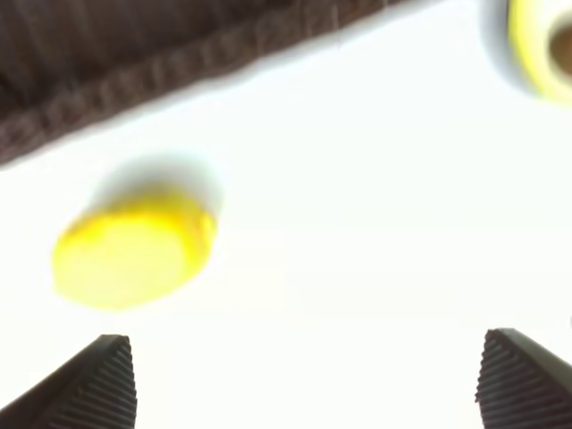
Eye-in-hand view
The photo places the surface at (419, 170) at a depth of 326 millimeters.
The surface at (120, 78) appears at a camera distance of 225 millimeters.
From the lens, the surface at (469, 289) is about 345 millimeters away.
